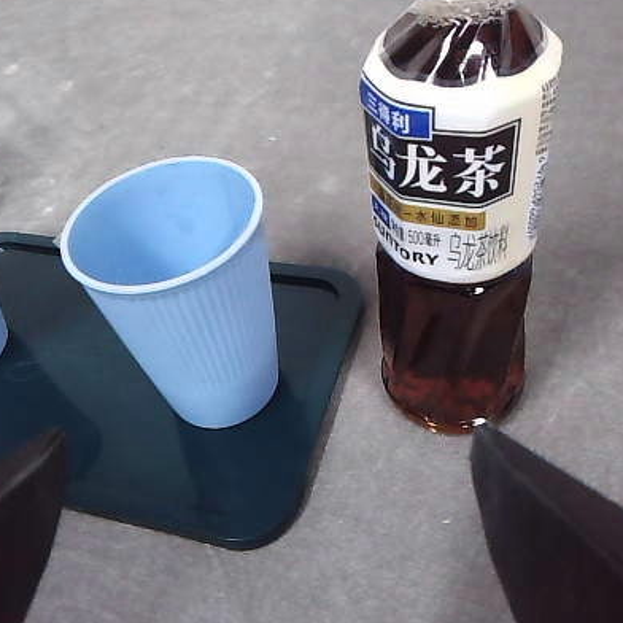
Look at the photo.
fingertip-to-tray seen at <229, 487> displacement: Left 1.8 centimeters; down 12.5 centimeters; forward 15.4 centimeters
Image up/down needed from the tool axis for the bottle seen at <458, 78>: Up
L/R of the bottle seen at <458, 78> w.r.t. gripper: Right
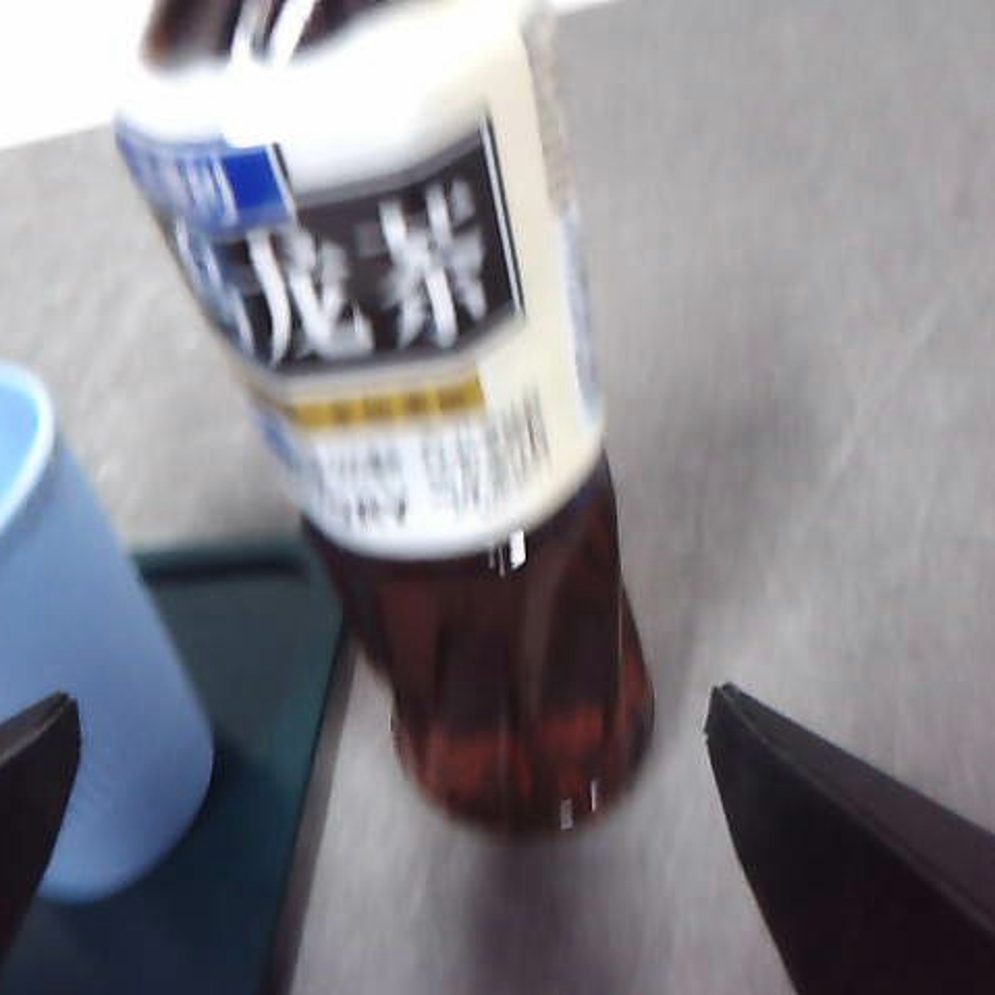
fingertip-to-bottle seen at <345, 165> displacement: Left 0.6 centimeters; up 6.9 centimeters; forward 0.9 centimeters
